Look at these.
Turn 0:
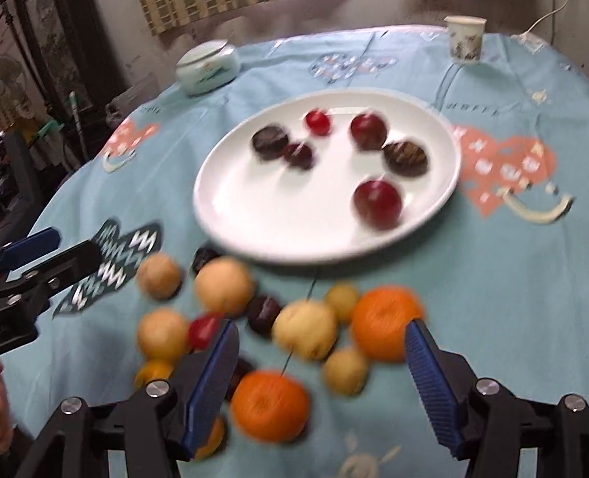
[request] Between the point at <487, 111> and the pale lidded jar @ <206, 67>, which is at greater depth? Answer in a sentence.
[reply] The pale lidded jar @ <206, 67> is the more distant one.
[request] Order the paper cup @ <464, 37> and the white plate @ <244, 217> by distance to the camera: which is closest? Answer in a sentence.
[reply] The white plate is closer.
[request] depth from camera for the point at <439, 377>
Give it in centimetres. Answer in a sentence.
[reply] I'd estimate 7.7 centimeters.
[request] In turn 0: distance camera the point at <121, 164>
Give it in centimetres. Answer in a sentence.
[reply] I'd say 46.9 centimeters.
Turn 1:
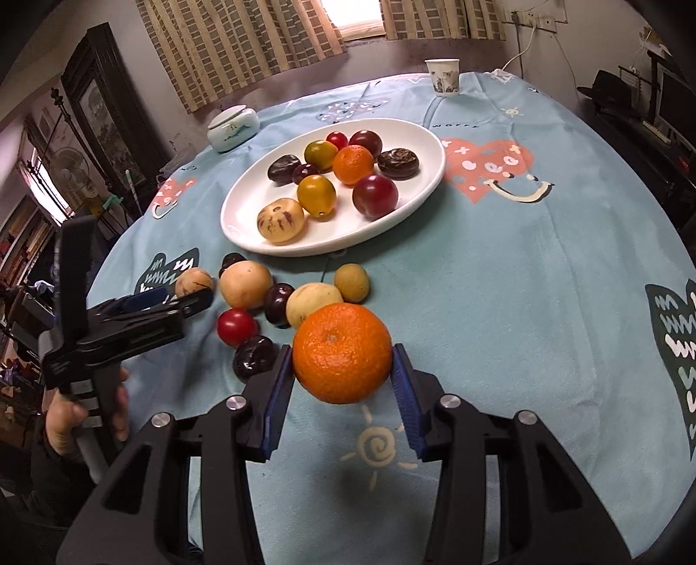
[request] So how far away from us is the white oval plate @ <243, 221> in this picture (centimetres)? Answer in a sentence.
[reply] It's about 28.4 centimeters away.
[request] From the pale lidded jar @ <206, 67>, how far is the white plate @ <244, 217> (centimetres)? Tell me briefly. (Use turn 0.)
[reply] Roughly 41.5 centimeters.
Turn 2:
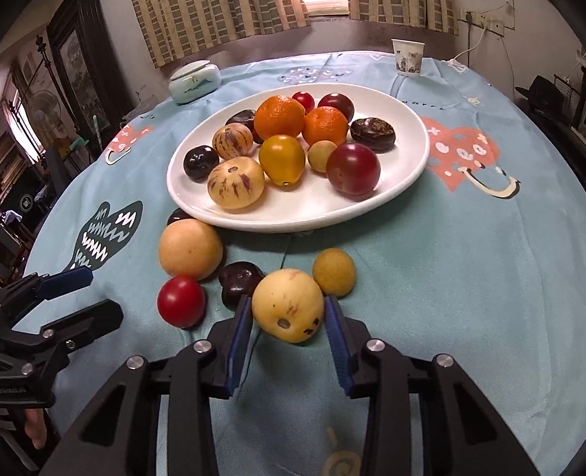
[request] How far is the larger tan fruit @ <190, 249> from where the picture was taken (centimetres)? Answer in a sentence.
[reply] The camera is 14.0 centimeters from the larger tan fruit @ <190, 249>.
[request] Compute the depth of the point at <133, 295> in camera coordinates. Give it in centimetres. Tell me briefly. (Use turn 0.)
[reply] 27.9 centimeters or so.
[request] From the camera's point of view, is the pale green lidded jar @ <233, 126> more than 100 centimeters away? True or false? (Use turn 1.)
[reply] False
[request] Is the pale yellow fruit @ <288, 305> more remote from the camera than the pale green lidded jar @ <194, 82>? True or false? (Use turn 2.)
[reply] False
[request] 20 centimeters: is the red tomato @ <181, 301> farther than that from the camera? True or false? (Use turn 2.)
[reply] False
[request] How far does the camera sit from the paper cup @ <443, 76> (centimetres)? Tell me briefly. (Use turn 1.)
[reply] 38.3 centimeters from the camera.
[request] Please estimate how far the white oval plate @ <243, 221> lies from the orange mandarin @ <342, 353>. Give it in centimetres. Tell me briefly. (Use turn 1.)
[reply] Roughly 23.6 centimeters.
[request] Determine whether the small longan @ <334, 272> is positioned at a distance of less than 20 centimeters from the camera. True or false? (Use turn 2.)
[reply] True
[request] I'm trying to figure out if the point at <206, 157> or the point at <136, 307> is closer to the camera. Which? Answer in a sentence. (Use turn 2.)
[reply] The point at <136, 307> sits closer.
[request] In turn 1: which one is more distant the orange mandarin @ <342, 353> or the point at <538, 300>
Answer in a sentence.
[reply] The more distant is the point at <538, 300>.
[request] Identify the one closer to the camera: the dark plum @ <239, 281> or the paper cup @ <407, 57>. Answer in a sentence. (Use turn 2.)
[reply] The dark plum is the nearer one.
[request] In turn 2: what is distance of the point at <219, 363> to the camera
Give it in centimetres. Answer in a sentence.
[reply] The camera is 7.1 centimeters from the point at <219, 363>.
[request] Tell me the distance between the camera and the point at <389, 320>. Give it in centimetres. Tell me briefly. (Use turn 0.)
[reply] Close to 16.8 centimeters.
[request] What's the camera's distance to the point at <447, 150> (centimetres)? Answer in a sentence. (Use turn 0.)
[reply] The point at <447, 150> sits about 25.9 centimeters away.
